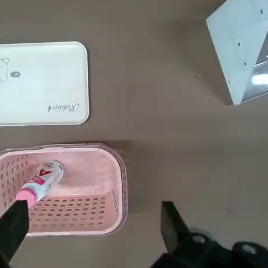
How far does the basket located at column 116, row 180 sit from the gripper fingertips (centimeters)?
35.6 centimeters
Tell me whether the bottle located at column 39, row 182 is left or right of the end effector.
left
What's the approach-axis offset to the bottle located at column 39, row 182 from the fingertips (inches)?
12.8 inches
